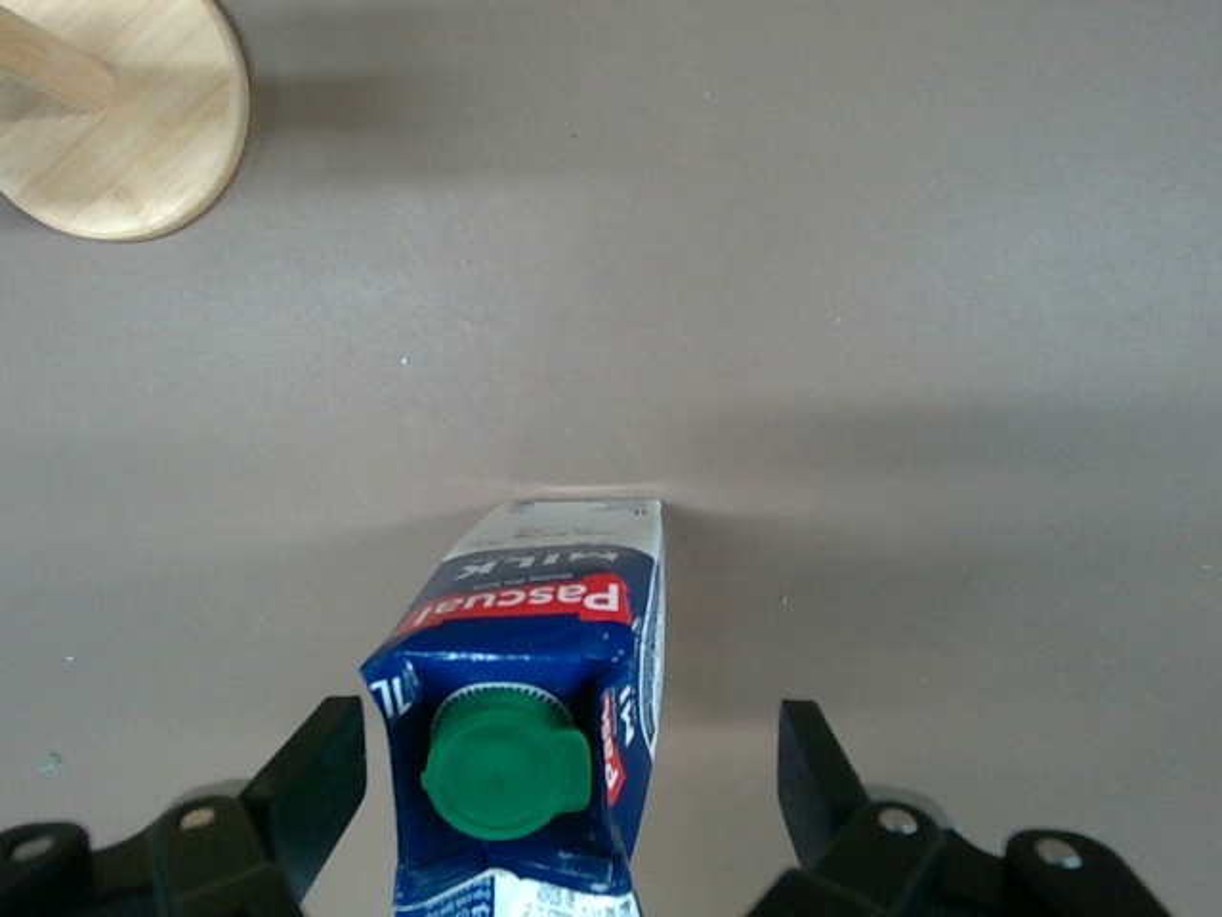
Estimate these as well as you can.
> What gripper opening do I need for the green cap at (506, 768)? Report lengths in cm. Tell me briefly.
Maybe 3.4 cm.
> What's the distance from my viewpoint to the green cap at (506, 768)? Report lengths in cm. Tell me briefly.
I'd say 15.4 cm.
